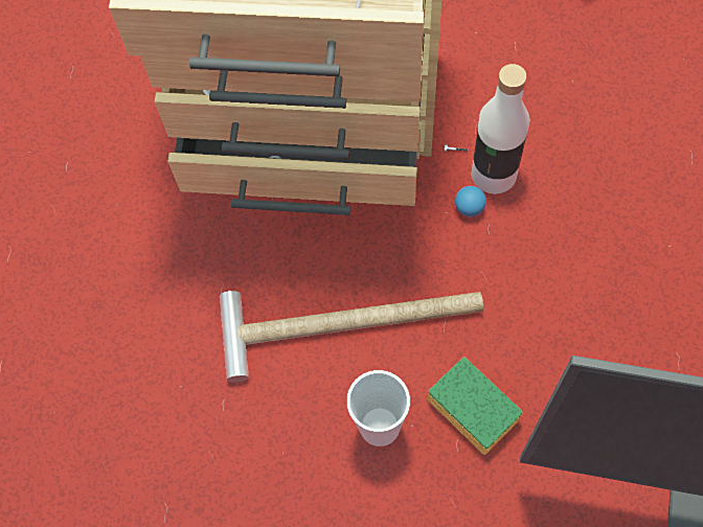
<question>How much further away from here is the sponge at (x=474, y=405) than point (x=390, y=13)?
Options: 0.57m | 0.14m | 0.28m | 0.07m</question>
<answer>0.28m</answer>
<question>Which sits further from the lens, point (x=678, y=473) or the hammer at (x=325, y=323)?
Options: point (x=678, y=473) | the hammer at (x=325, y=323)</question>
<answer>the hammer at (x=325, y=323)</answer>
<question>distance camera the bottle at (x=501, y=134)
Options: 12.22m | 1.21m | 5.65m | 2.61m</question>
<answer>1.21m</answer>
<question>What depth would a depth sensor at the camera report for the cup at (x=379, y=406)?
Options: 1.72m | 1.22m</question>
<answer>1.22m</answer>
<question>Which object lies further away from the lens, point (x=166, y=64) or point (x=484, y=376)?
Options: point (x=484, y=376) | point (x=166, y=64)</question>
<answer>point (x=484, y=376)</answer>
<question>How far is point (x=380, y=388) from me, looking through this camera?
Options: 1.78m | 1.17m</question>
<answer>1.17m</answer>
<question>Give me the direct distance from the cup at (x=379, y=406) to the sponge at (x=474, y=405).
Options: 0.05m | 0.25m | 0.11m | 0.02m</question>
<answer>0.11m</answer>
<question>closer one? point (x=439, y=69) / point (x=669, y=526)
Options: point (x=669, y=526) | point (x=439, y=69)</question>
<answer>point (x=669, y=526)</answer>
